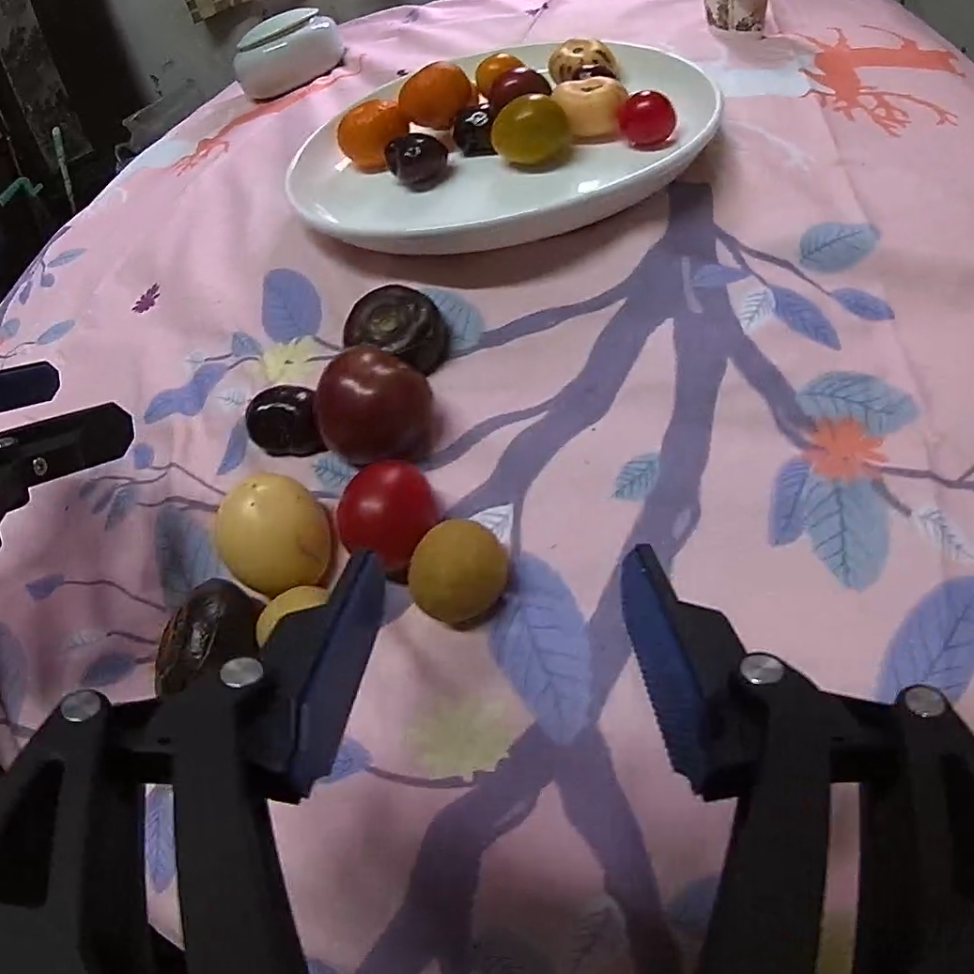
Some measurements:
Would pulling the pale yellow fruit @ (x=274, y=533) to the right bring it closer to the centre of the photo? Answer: yes
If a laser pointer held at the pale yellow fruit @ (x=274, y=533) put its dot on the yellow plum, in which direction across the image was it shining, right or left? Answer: right
